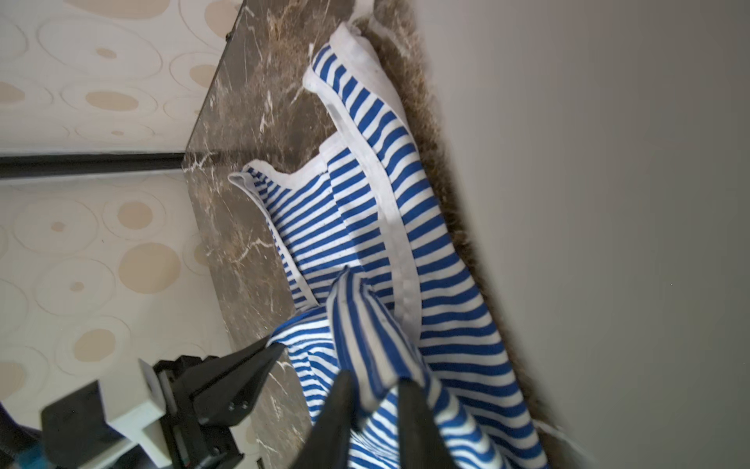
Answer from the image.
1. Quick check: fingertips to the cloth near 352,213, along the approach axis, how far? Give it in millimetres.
~106 millimeters
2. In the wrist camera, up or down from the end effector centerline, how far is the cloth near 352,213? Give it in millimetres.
Up by 17 millimeters
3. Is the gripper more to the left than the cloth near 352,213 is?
No
